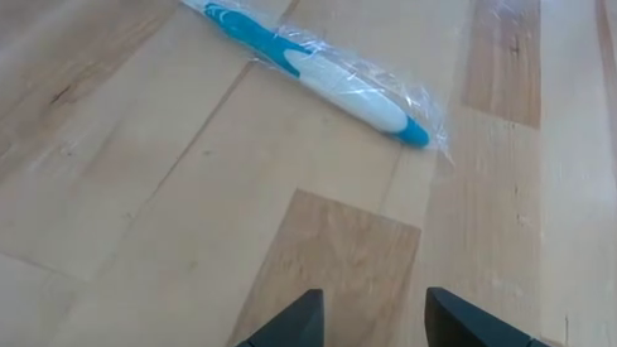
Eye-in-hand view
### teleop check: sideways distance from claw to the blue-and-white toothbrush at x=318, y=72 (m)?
0.020 m to the left.

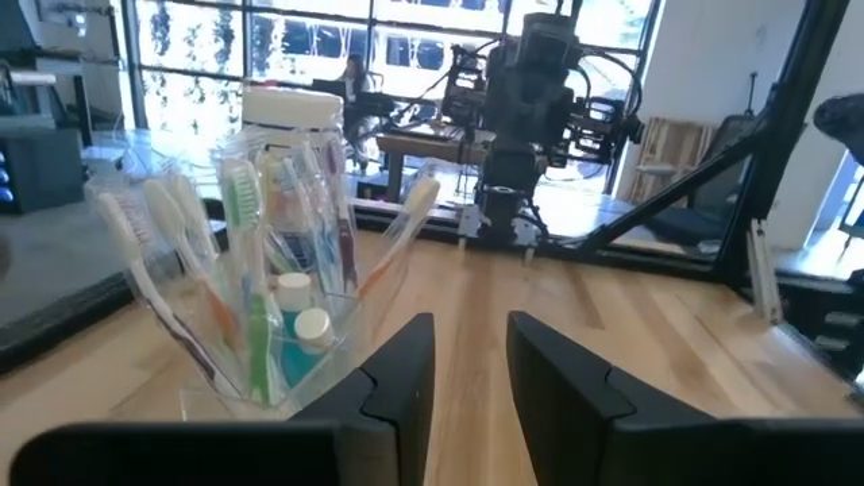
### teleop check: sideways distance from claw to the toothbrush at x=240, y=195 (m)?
0.108 m to the left.

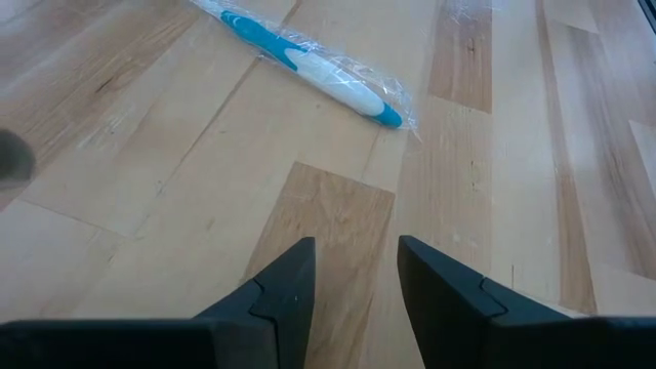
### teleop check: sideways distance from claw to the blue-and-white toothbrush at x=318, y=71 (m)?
0.017 m to the left.

